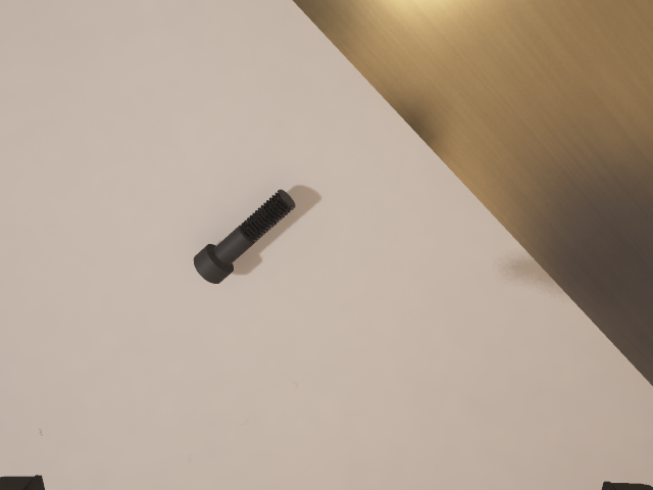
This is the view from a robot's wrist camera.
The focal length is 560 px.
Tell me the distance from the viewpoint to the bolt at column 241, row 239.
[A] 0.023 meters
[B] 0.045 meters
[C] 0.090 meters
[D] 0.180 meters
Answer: [D]
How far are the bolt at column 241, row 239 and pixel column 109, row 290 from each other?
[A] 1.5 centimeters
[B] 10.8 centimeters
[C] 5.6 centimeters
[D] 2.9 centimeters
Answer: [C]
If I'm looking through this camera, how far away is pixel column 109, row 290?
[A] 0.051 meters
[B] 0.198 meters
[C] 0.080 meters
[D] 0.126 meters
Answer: [B]
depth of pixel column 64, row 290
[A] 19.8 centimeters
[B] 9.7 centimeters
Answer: [A]
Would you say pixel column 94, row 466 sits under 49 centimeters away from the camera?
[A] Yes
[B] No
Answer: [A]
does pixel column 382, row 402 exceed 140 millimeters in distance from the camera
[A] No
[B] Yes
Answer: [B]
